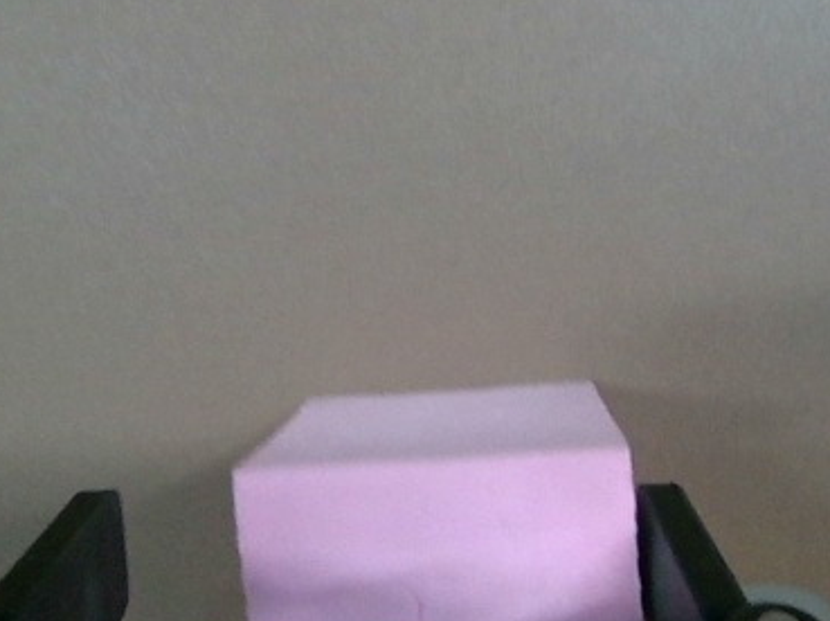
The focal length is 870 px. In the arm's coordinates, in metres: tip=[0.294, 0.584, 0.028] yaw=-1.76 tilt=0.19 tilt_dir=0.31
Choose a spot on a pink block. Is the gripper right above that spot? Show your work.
Pink block: at (439, 541)
Spot straight below the gripper: (384, 500)
Offset right in the picture ≈ 0.014 m
Offset up in the picture ≈ 0.003 m
Picture right, in the arm's axes = (cos(yaw), sin(yaw)) = (cos(-1.76), sin(-1.76)) = (-0.188, -0.982)
Picture up, in the arm's axes = (-sin(yaw), cos(yaw)) = (0.982, -0.188)
Move = offset right × picture right + offset up × picture up = 0.014 × (-0.188, -0.982) + 0.003 × (0.982, -0.188) = (0.000, -0.014) m
New position = tip + move = (0.294, 0.584) + (0.000, -0.014) = (0.294, 0.570) m
Length of the move = √(0.000² + (-0.014)²) = 0.014 m
Lined up (within 0.02 m)? 0.014 < 0.02, so yes
